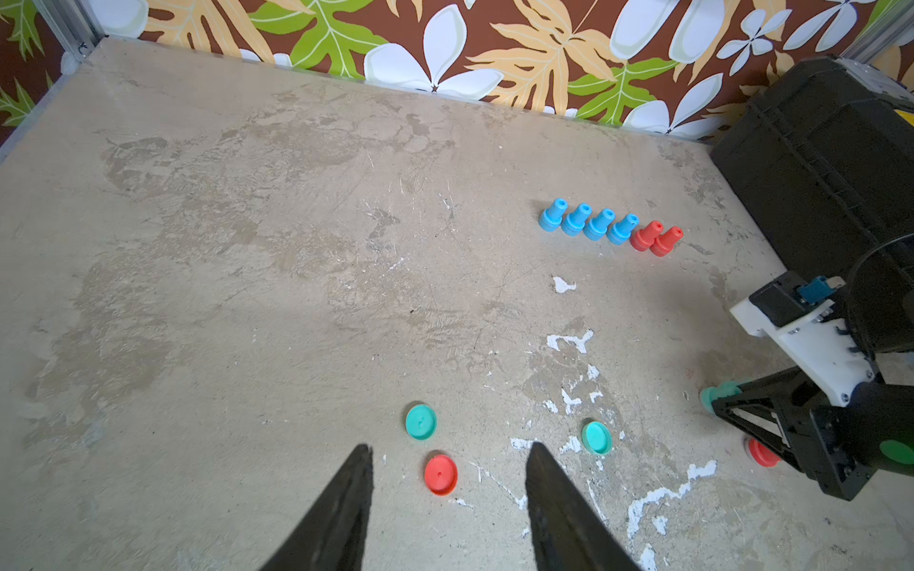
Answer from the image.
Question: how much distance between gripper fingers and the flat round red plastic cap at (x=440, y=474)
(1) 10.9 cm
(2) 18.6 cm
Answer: (2) 18.6 cm

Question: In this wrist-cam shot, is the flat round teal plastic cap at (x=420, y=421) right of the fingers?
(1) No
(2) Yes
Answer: (1) No

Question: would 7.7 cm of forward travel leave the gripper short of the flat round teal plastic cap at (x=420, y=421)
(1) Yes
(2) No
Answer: (1) Yes

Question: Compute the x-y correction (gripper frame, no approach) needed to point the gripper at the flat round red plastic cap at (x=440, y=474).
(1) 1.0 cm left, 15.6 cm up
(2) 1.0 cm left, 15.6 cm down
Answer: (2) 1.0 cm left, 15.6 cm down

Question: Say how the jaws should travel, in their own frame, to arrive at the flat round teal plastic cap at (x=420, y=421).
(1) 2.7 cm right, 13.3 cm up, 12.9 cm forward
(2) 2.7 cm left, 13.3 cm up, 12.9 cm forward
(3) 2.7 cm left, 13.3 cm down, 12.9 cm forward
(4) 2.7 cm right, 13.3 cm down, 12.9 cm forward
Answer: (3) 2.7 cm left, 13.3 cm down, 12.9 cm forward

